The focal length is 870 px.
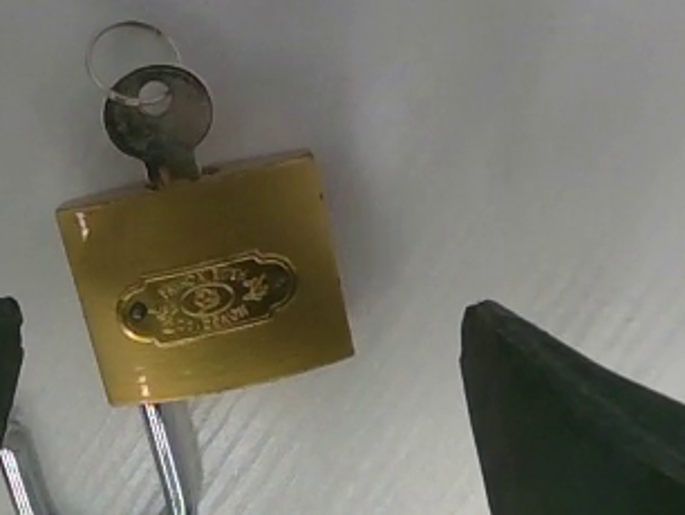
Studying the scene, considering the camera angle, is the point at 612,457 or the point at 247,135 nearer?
the point at 612,457

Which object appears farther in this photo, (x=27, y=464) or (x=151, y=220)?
(x=27, y=464)

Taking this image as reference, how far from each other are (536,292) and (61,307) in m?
0.094

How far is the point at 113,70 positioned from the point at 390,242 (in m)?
0.063

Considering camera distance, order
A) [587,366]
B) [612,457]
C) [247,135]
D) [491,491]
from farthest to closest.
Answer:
[247,135] > [491,491] > [587,366] > [612,457]

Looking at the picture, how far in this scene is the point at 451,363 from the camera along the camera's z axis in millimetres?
180

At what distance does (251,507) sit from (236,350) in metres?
0.045

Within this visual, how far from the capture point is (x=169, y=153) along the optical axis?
154 millimetres

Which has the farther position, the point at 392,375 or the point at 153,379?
the point at 392,375

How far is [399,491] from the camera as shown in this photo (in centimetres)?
18.6

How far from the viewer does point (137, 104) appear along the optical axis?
155mm

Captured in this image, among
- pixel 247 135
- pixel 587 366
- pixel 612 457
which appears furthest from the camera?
pixel 247 135

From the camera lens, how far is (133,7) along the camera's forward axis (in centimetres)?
15.6

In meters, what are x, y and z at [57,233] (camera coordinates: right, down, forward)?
(-0.056, -0.005, 0.166)

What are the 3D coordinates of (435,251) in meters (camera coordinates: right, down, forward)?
(0.018, -0.001, 0.174)

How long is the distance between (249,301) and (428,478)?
0.197ft

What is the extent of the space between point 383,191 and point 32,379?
8.0 cm

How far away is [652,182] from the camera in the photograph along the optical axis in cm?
17.4

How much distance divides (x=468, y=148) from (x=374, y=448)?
6.4 cm

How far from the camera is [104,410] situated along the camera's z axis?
0.576 feet

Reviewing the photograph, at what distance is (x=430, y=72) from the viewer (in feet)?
0.540

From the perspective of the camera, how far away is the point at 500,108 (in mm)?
167

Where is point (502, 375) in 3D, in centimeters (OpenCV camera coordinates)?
(2.4, 1.8, 13.6)
